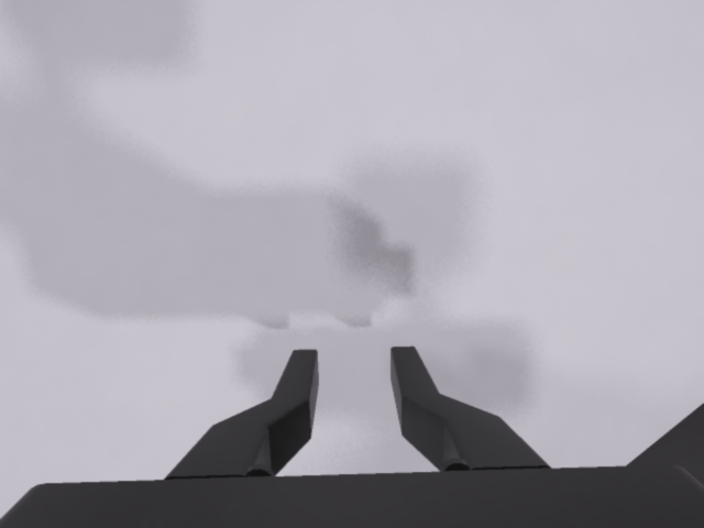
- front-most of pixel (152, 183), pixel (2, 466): Pixel (152, 183)
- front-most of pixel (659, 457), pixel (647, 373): Pixel (647, 373)
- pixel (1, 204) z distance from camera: 16.2 cm
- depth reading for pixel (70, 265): 16.6 cm
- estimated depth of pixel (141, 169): 15.8 cm
